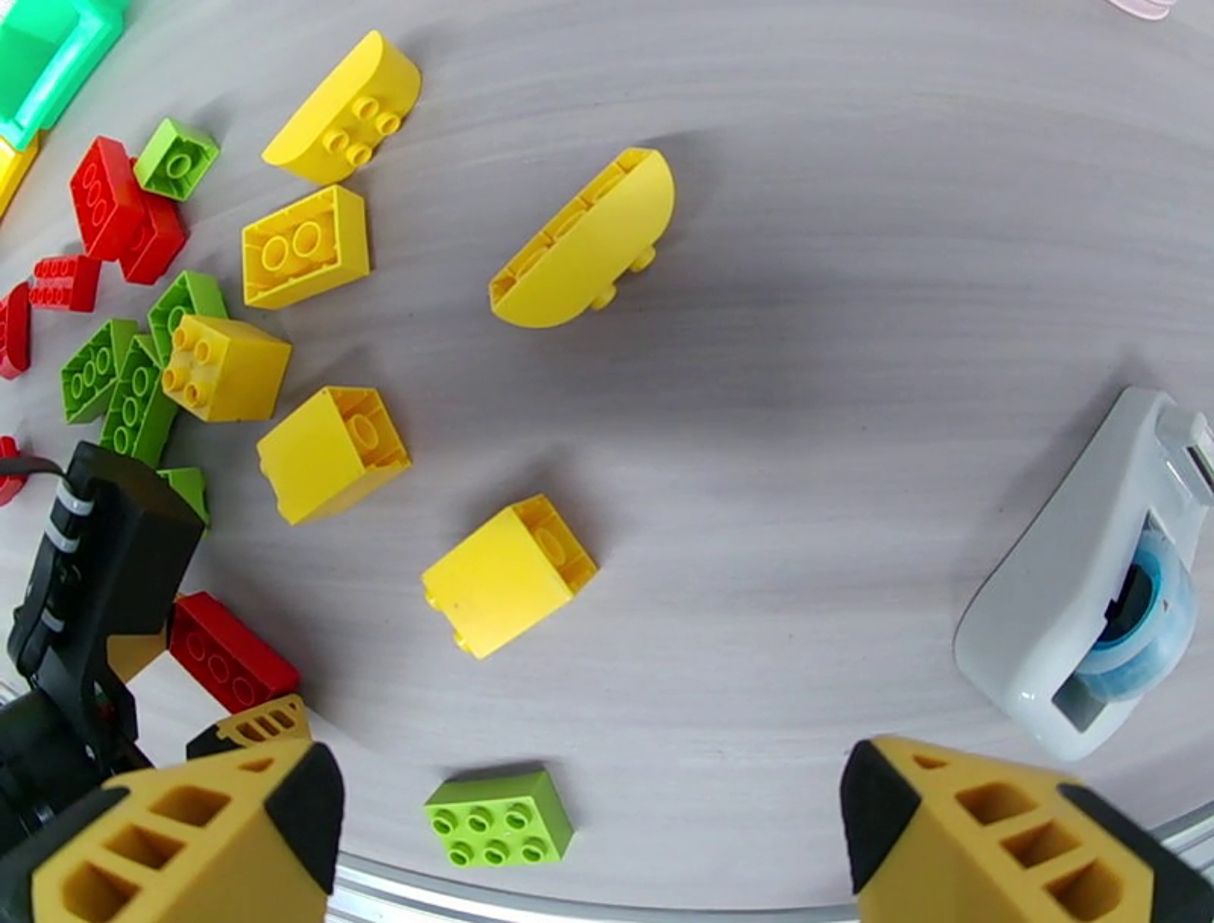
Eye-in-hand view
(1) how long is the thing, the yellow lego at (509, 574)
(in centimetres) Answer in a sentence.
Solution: Based on the photo, the length of the yellow lego at (509, 574) is estimated at 4.8cm.
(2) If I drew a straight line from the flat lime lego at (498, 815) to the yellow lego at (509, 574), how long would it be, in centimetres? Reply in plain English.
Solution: Straight-line distance, the flat lime lego at (498, 815) to the yellow lego at (509, 574): 9.7cm.
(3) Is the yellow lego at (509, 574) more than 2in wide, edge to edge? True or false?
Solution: False
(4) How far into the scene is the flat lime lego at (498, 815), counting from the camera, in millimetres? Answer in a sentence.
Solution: The flat lime lego at (498, 815) has a depth from the camera of 202mm.
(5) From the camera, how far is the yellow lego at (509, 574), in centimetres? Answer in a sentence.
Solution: Along the camera's viewing axis, the yellow lego at (509, 574) is 18.0cm out.
